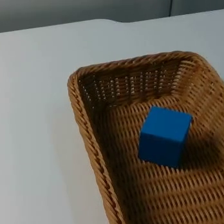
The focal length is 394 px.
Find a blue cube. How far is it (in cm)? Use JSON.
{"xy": [163, 135], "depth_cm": 46.9}
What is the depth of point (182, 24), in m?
0.748
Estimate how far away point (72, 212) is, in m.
0.483
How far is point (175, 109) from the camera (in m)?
0.577
